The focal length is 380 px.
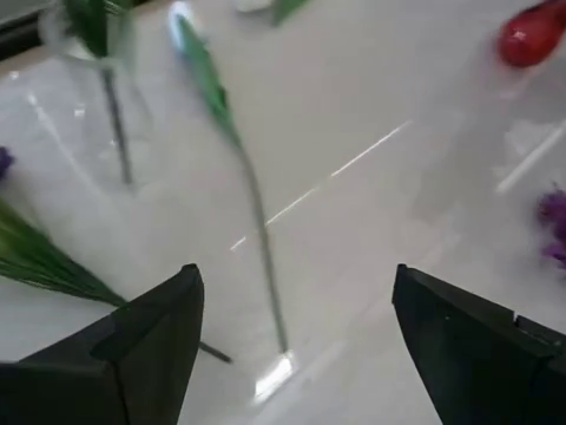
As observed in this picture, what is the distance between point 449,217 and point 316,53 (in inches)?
8.84

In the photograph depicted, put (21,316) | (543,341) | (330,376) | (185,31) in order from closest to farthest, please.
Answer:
(543,341), (21,316), (330,376), (185,31)

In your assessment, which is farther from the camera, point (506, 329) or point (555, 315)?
point (555, 315)

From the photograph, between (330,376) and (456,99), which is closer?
(330,376)

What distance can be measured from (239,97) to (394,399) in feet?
1.01

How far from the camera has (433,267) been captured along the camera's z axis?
0.37 m

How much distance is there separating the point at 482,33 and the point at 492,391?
0.55 meters

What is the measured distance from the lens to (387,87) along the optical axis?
0.43 meters

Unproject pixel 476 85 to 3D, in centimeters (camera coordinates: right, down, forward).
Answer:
(23.2, -15.2, 46.6)

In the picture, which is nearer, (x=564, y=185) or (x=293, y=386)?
(x=293, y=386)

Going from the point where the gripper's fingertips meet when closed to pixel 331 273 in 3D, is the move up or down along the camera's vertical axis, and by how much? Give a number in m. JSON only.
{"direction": "down", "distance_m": 0.034}

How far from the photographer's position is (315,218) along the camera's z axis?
354 millimetres

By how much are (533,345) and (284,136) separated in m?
0.33

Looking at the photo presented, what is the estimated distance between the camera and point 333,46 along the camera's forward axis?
43.0 centimetres

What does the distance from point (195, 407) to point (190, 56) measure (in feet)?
1.00

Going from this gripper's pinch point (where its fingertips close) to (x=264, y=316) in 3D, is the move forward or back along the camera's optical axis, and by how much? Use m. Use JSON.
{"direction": "forward", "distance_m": 0.203}

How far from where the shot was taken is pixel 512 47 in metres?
0.47

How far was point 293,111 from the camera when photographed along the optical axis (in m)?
0.39

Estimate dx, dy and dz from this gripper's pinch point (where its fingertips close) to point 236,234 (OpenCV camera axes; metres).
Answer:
(-0.046, -0.001, 0.220)

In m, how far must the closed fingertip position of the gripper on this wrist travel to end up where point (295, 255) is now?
0.23

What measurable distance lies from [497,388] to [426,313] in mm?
24

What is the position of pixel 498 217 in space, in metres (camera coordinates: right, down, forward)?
(0.225, 0.006, 0.407)

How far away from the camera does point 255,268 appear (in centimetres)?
32.4

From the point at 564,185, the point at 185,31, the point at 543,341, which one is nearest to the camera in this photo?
the point at 543,341

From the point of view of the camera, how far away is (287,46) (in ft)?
1.36

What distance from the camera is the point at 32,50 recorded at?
34.1cm

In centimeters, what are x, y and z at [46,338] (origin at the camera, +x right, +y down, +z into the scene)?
(-17.2, 9.2, 26.8)
